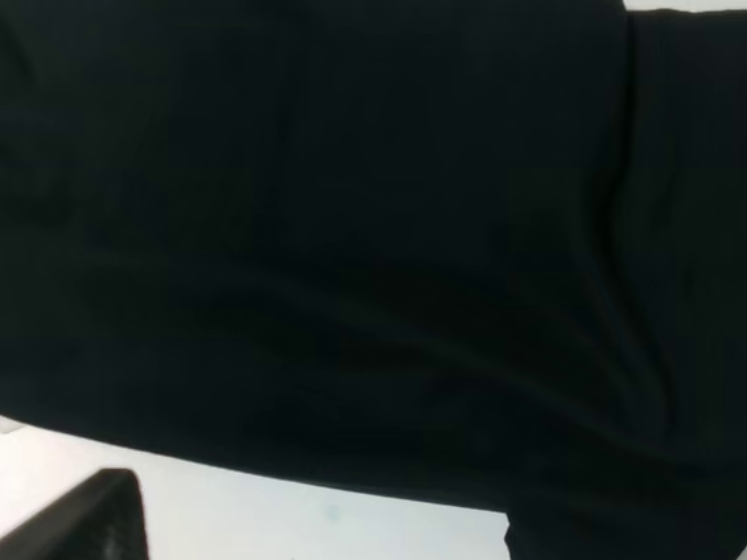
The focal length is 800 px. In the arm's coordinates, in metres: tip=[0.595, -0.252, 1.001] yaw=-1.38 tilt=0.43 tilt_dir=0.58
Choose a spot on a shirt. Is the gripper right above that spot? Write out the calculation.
Shirt: pixel (396, 238)
Where the gripper would land: (505, 383)
Error right in the picture: about -0.049 m
Error up in the picture: about 0.066 m
Picture right, in the arm's axes = (cos(yaw), sin(yaw)) = (cos(-1.38), sin(-1.38)) = (0.190, -0.982)
Picture up, in the arm's axes = (-sin(yaw), cos(yaw)) = (0.982, 0.190)
Move = error right * picture right + error up * picture up = -0.049 * (0.190, -0.982) + 0.066 * (0.982, 0.190) = (0.056, 0.061) m
Goal = tip + move = (0.595, -0.252) + (0.056, 0.061) = (0.651, -0.191) m
Length of the move = sqrt(0.056^2 + 0.061^2) = 0.083 m
Lined up (within 0.02 m)? 0.083 >= 0.02, so no
